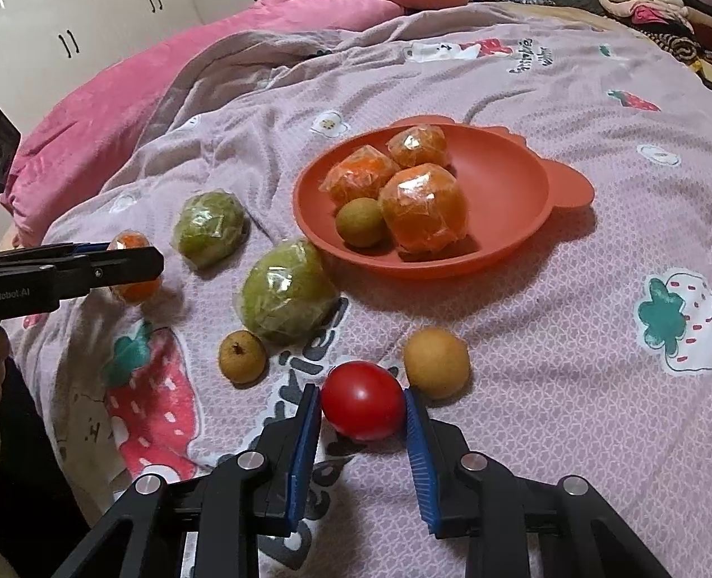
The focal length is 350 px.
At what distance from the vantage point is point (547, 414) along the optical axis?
102 mm

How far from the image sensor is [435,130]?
0.200 metres

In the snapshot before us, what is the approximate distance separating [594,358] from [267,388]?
0.450 feet

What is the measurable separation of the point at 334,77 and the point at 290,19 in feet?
0.929

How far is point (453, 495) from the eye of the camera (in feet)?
0.216

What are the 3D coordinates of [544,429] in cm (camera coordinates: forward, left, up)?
(9.9, -6.5, -4.8)

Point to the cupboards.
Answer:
(55,14)

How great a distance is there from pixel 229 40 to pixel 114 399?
46.8 cm

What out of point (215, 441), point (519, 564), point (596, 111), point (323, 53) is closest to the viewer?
point (519, 564)

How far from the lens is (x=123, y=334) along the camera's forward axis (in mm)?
191

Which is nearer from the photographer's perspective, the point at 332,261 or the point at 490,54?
the point at 332,261

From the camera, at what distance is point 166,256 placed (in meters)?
0.217

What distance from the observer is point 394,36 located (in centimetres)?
45.9

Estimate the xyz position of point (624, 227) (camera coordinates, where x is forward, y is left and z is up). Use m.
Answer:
(0.131, -0.133, 0.033)

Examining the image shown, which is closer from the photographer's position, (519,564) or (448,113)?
(519,564)

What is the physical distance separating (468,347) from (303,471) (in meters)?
0.081

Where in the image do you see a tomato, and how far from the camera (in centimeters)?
[363,399], 10.4 centimeters

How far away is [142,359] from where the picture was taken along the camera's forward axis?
17.6 centimetres

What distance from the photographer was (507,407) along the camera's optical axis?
0.110m
